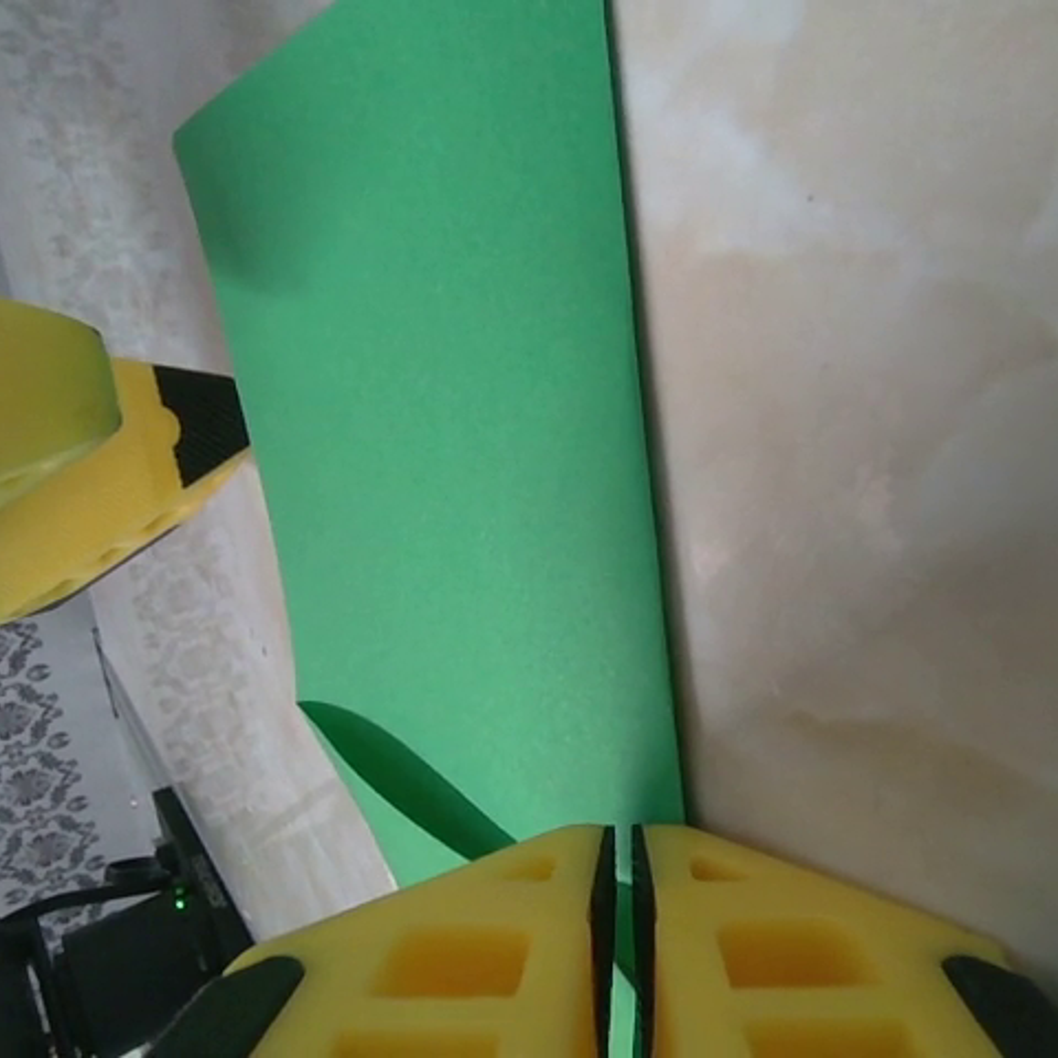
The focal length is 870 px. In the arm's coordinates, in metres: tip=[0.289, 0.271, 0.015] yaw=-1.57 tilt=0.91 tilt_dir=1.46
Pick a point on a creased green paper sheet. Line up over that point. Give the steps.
Creased green paper sheet: pixel (404, 181)
Where the gripper would land: (676, 839)
Offset right in the picture ≈ -0.042 m
Offset up in the picture ≈ 0.069 m
Picture right, in the arm's axes = (cos(yaw), sin(yaw)) = (cos(-1.57), sin(-1.57)) = (0.001, -1.000)
Picture up, in the arm's axes = (-sin(yaw), cos(yaw)) = (1.000, 0.001)
Move = offset right × picture right + offset up × picture up = -0.042 × (0.001, -1.000) + 0.069 × (1.000, 0.001) = (0.069, 0.042) m
Target = tip + move = (0.289, 0.271) + (0.069, 0.042) = (0.358, 0.313) m
Distance to move = √(0.069² + 0.042²) = 0.081 m
Lined up already (within 0.02 m)? 0.081 ≥ 0.02, so no
